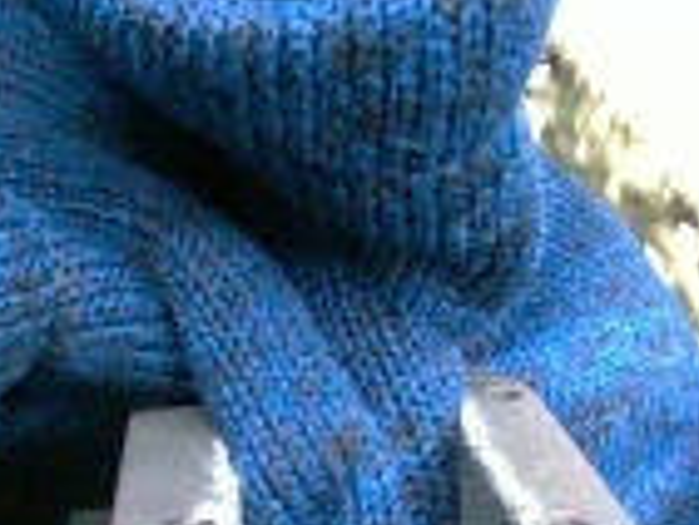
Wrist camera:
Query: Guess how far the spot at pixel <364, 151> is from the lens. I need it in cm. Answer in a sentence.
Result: The camera is separated from the spot at pixel <364, 151> by 9.1 cm.
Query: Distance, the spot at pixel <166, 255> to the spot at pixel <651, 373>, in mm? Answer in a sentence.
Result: The real-world distance between the spot at pixel <166, 255> and the spot at pixel <651, 373> is approximately 65 mm.
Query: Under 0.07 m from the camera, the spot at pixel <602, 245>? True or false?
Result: false
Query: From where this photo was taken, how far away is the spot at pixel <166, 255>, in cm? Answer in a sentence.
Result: The spot at pixel <166, 255> appears at a camera distance of 9.5 cm.
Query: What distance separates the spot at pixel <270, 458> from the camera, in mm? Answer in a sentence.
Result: Seen from the camera, the spot at pixel <270, 458> lies at a depth of 90 mm.
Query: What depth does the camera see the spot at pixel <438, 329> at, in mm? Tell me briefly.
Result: The spot at pixel <438, 329> sits 111 mm from the camera.
